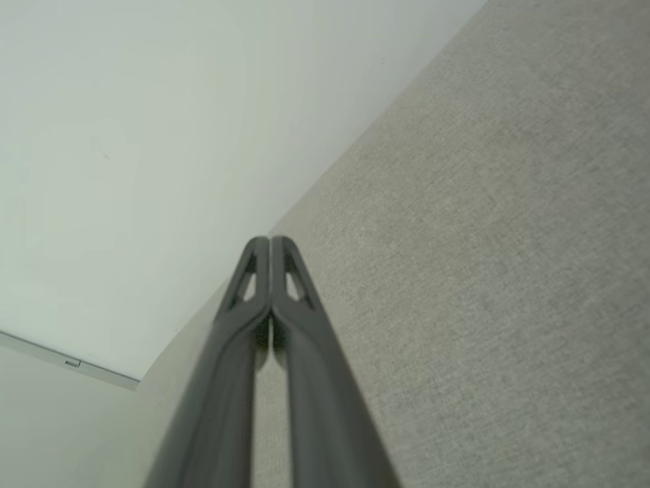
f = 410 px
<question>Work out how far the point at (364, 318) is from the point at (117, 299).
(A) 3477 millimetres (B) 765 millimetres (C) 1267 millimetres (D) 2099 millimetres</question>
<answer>B</answer>
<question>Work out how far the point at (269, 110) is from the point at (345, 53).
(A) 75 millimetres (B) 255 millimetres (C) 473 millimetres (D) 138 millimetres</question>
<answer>D</answer>
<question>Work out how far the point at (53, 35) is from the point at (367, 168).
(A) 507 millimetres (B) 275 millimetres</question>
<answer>A</answer>
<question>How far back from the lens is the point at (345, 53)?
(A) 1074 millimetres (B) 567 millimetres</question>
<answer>B</answer>
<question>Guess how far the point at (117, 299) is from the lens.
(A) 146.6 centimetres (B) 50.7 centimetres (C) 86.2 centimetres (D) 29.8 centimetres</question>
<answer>C</answer>
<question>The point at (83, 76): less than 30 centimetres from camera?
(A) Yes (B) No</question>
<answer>B</answer>
